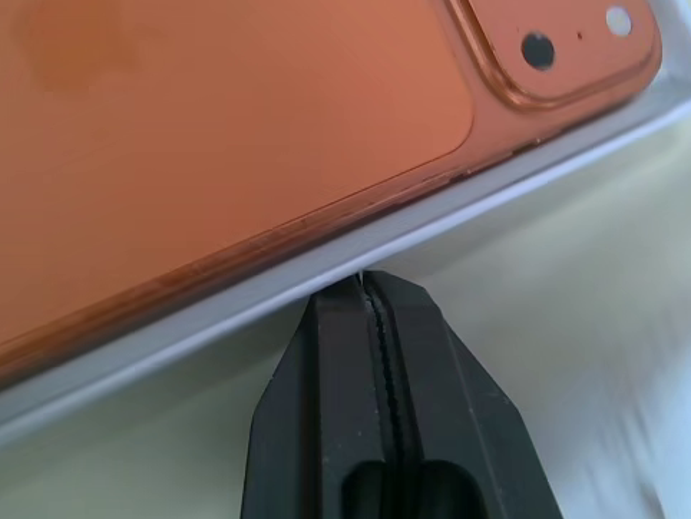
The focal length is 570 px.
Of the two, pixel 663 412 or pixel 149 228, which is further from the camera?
pixel 663 412

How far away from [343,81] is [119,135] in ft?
0.112

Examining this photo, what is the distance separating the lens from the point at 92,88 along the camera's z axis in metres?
0.075

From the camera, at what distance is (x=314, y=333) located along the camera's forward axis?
72mm

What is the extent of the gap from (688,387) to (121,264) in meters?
0.109

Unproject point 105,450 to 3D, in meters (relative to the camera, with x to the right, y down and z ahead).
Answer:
(-0.036, 0.029, 0.084)

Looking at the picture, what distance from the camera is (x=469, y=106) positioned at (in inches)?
3.70

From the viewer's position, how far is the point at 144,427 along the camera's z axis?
0.086 meters

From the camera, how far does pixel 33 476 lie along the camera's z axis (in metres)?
0.081

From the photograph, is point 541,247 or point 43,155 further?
point 541,247

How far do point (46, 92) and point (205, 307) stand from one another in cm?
3.6

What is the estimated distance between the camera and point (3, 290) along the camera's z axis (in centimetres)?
6.9

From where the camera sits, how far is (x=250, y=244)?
81 mm

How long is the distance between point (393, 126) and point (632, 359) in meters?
0.068

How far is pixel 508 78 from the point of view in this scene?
0.096m

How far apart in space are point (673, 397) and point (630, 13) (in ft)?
0.241

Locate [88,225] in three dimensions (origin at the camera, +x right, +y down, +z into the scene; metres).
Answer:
(-0.034, -0.004, 0.073)

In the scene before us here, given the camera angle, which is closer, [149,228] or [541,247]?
[149,228]

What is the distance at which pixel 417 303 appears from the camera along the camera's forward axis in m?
0.077

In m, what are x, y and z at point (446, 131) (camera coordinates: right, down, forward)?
(0.016, -0.021, 0.092)

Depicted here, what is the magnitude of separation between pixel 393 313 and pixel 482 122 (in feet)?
0.128
